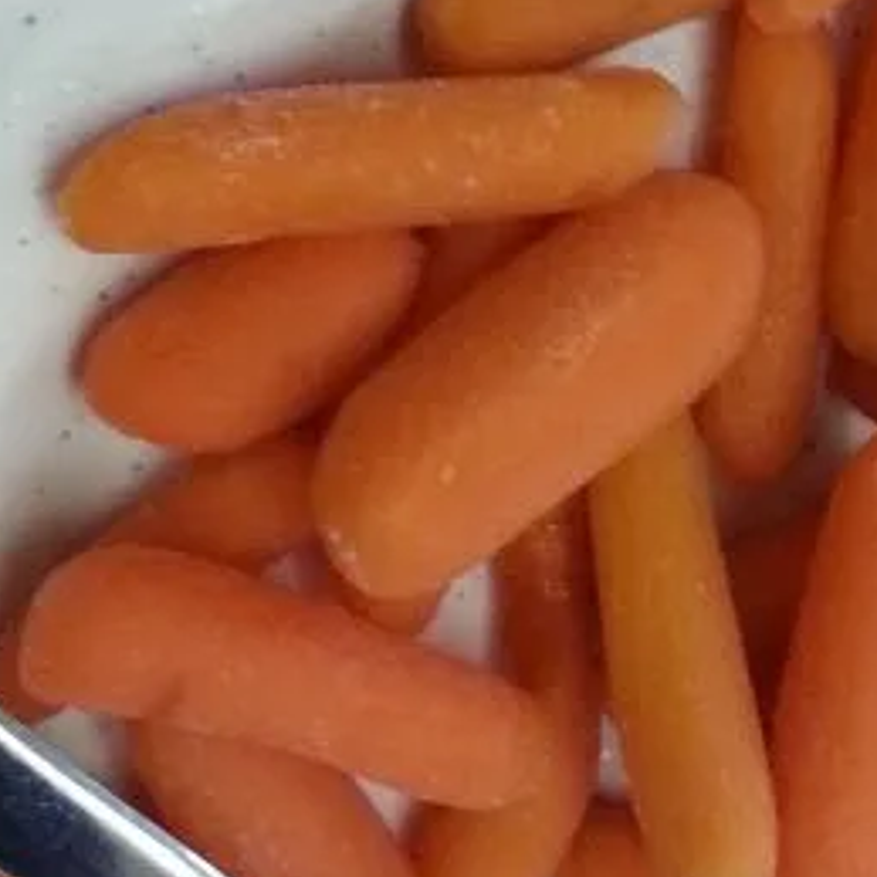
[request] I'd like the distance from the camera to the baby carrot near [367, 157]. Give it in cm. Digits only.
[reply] 37.5
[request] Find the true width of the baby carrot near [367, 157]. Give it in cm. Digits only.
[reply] 1.2
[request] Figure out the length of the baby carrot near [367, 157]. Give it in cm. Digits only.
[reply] 5.4
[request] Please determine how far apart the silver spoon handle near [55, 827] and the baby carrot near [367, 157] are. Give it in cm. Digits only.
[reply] 6.4
